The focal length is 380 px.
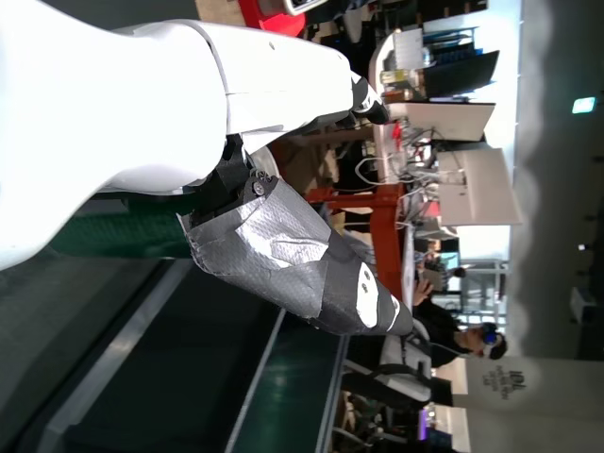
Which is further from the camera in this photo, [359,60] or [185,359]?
[359,60]

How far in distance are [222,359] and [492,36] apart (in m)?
6.840

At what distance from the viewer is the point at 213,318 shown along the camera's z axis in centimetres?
24.6

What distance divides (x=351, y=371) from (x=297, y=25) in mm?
1464

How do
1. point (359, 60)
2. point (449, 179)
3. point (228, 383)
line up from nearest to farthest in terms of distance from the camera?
point (228, 383) < point (449, 179) < point (359, 60)

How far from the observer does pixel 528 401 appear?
213.06 inches

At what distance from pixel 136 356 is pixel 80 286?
5.5 centimetres

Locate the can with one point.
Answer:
(113, 235)

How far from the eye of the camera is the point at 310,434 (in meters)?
0.287

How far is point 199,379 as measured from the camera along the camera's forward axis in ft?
0.683

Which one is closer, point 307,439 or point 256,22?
point 307,439

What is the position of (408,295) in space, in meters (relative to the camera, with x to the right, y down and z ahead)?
(0.381, 0.267, 1.449)

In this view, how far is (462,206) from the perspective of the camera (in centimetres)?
159.3

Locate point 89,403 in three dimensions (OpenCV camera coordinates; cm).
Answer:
(-12.3, 9.8, 20.5)

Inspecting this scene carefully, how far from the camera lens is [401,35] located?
202.8 centimetres

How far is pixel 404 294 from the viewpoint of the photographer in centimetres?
137.5

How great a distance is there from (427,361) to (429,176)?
939 millimetres

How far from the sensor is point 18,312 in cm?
19.2
